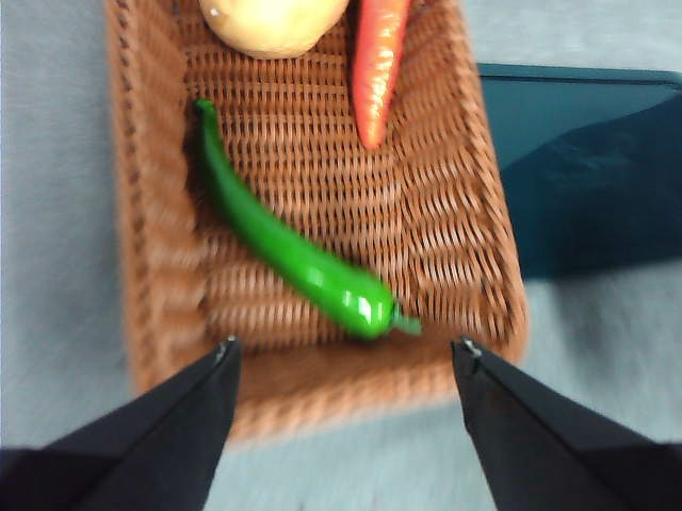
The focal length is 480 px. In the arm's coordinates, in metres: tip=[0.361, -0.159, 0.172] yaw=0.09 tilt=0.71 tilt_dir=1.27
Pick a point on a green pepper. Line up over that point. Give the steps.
Green pepper: pixel (354, 298)
Where the gripper would land: (279, 374)
Gap right in the picture ≈ 0.038 m
Gap up in the picture ≈ 0.039 m
Picture right, in the arm's axes = (cos(yaw), sin(yaw)) = (cos(0.09), sin(0.09)) = (0.996, 0.090)
Picture up, in the arm's axes = (-sin(yaw), cos(yaw)) = (-0.090, 0.996)
Move = gap right × picture right + gap up × picture up = 0.038 × (0.996, 0.090) + 0.039 × (-0.090, 0.996) = (0.034, 0.042) m
New position = tip + move = (0.361, -0.159) + (0.034, 0.042) = (0.395, -0.117) m
Distance to move = √(0.034² + 0.042²) = 0.054 m
Already lined up (within 0.02 m)? 0.054 ≥ 0.02, so no
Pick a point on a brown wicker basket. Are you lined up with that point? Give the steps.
Brown wicker basket: pixel (412, 210)
Where the gripper would land: (279, 374)
Gap right in the picture ≈ 0.087 m
Gap up in the picture ≈ 0.104 m
Picture right, in the arm's axes = (cos(yaw), sin(yaw)) = (cos(0.09), sin(0.09)) = (0.996, 0.090)
Picture up, in the arm's axes = (-sin(yaw), cos(yaw)) = (-0.090, 0.996)
Move = gap right × picture right + gap up × picture up = 0.087 × (0.996, 0.090) + 0.104 × (-0.090, 0.996) = (0.077, 0.111) m
New position = tip + move = (0.361, -0.159) + (0.077, 0.111) = (0.438, -0.048) m
Distance to move = √(0.077² + 0.111²) = 0.135 m
Lined up (within 0.02 m)? 0.135 ≥ 0.02, so no
